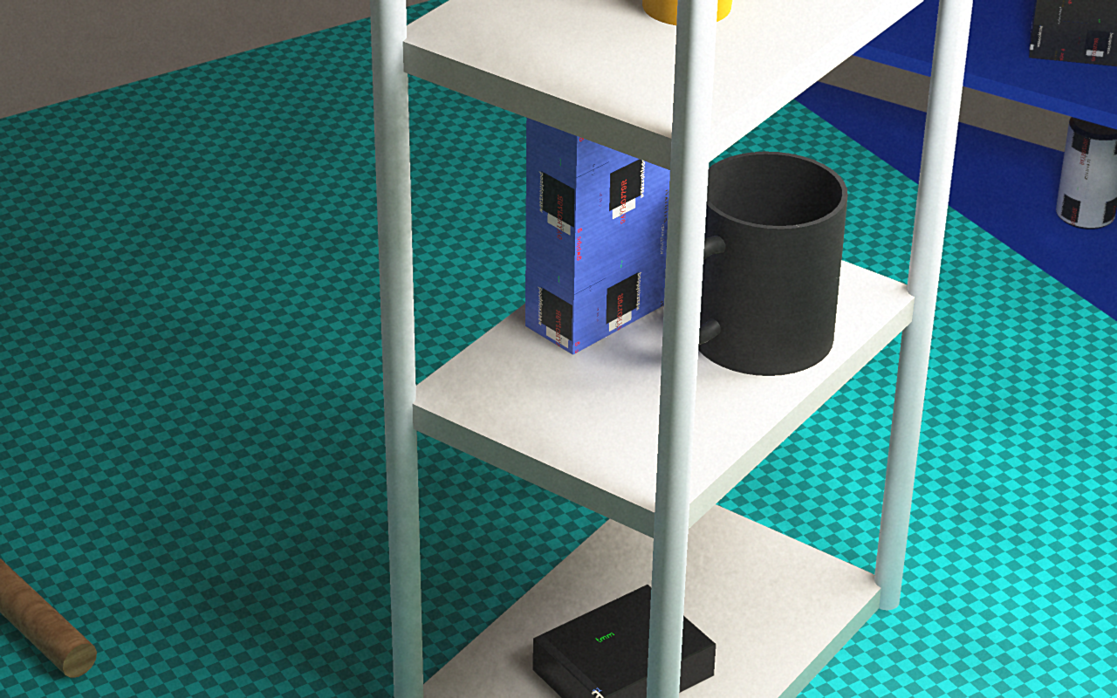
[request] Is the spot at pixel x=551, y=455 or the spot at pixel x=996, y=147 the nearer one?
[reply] the spot at pixel x=551, y=455
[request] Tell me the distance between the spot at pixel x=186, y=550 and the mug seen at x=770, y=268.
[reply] 1.6 feet
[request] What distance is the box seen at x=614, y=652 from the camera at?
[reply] 4.9 feet
